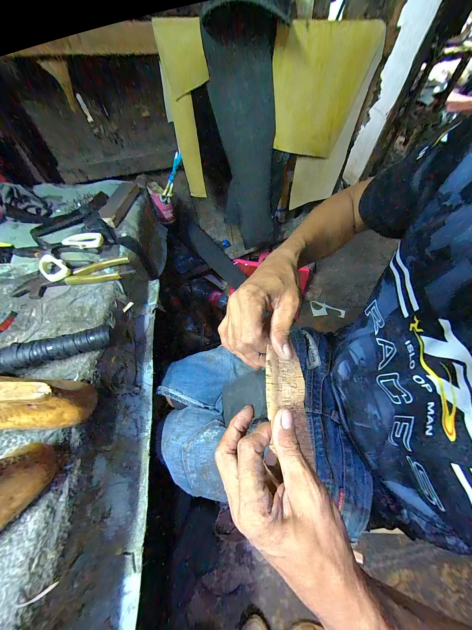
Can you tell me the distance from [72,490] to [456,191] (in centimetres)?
51.4

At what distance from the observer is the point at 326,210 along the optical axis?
339 mm

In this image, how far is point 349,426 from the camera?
322mm

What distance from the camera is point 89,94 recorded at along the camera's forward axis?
19.72 inches

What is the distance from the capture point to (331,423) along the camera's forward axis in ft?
1.094

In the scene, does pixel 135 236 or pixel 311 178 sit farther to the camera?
pixel 311 178

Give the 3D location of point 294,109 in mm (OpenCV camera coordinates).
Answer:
(130, -460, 454)

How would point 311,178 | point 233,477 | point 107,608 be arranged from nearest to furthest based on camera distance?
point 233,477, point 107,608, point 311,178

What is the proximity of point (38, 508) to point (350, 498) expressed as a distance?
0.402 m

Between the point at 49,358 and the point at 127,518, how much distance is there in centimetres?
26.1

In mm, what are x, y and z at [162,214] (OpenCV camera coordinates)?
(-239, -324, 655)

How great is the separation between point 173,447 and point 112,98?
81.0 centimetres

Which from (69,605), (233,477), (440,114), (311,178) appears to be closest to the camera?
(233,477)

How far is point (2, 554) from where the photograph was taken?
0.655ft

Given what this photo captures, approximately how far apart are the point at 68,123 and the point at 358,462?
1.000 metres

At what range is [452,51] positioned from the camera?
112.7cm

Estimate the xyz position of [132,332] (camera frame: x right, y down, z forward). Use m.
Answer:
(-0.207, 0.035, 0.403)

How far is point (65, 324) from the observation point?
33.5cm

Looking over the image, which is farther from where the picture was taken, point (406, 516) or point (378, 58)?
point (378, 58)

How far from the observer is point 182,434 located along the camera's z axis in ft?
1.183

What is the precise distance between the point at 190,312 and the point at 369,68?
0.941m

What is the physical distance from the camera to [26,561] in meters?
0.197

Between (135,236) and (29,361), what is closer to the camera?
(29,361)
